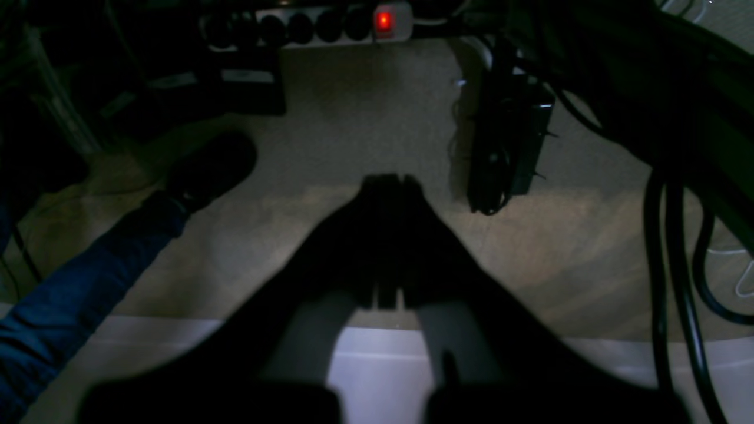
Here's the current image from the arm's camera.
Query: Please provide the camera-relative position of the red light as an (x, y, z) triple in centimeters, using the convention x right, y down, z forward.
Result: [0.1, -26.5, 43.5]
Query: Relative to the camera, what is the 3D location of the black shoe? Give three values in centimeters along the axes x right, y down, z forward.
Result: [-36.0, -9.1, 65.5]
